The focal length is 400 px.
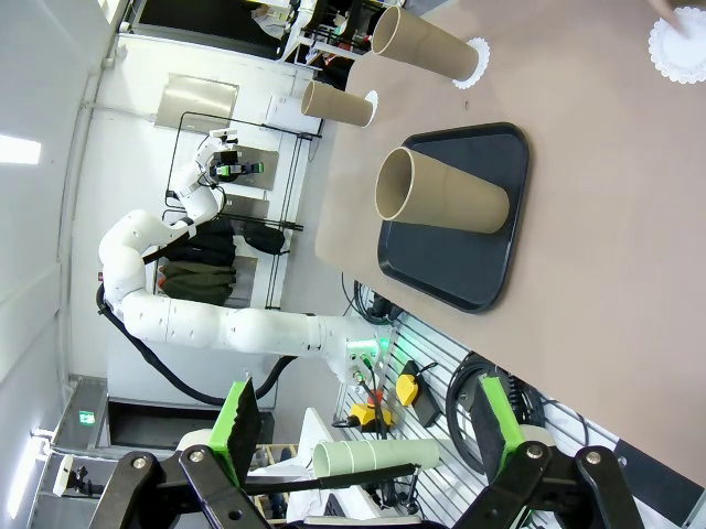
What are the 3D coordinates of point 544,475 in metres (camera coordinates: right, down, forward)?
(0.048, 0.051, 0.084)

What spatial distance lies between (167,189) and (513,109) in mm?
4091

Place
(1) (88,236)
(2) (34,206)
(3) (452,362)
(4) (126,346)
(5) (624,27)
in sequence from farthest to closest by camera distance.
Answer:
1. (4) (126,346)
2. (1) (88,236)
3. (2) (34,206)
4. (3) (452,362)
5. (5) (624,27)

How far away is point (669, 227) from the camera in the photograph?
28.7 centimetres

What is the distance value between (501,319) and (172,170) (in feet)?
13.58

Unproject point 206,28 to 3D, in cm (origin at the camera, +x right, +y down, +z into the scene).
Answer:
(-166.5, -279.2, 368.6)

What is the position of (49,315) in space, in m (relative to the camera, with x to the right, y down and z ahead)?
(-2.993, 0.401, 3.088)

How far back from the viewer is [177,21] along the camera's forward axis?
3.54 metres

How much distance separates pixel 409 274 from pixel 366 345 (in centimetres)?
35.0

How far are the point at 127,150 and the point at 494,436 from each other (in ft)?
14.76

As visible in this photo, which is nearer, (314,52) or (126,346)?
(314,52)

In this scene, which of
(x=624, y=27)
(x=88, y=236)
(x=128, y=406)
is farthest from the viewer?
(x=128, y=406)

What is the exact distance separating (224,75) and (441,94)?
3977 millimetres

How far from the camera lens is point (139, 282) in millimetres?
836

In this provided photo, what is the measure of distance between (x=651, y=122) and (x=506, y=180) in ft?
0.71

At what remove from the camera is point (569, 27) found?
0.39m

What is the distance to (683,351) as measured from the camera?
10.30 inches

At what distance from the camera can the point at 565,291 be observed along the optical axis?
0.40 meters

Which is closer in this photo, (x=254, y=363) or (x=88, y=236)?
(x=88, y=236)

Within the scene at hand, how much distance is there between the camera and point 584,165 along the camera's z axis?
383mm

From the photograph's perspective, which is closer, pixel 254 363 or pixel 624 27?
pixel 624 27

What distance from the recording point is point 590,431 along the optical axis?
46.0 centimetres

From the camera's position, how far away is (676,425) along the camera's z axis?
0.828 ft
